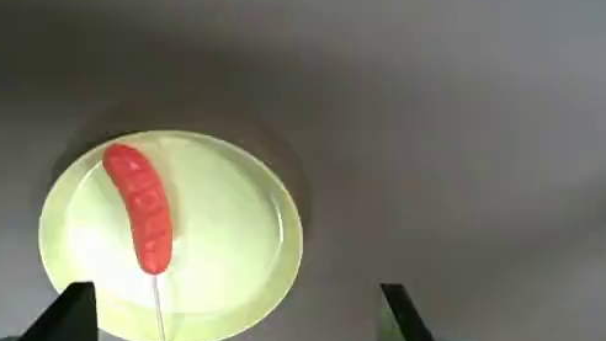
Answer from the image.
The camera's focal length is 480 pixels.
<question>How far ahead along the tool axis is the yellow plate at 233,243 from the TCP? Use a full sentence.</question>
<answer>The axial distance from the jaws to the yellow plate at 233,243 is 20.5 centimeters.</answer>
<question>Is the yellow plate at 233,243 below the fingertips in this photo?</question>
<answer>No.</answer>
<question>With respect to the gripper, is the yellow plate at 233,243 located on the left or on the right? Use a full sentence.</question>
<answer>To grasp the yellow plate at 233,243, the jaws have to slide left.</answer>
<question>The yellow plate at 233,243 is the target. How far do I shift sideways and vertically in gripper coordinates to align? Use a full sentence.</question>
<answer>To line the gripper up with the yellow plate at 233,243 in its own frame, it should move 2.0 centimeters to the left and 5.7 centimeters down.</answer>
